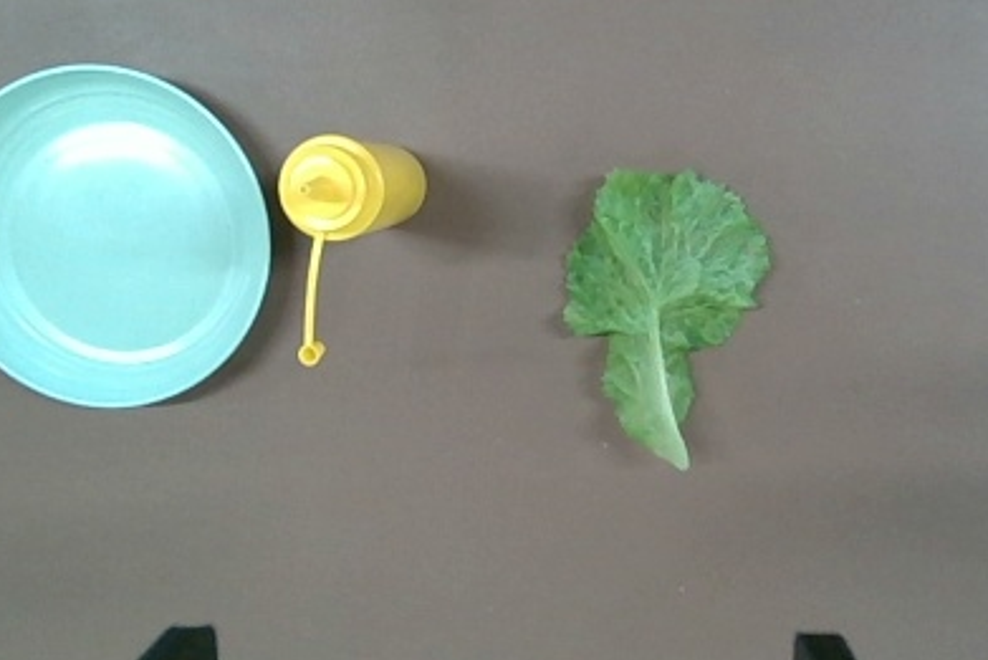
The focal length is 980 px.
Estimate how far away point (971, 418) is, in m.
0.597
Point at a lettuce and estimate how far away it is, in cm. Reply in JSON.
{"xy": [663, 287], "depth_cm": 56.6}
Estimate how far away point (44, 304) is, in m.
0.583
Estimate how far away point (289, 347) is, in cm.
59.4
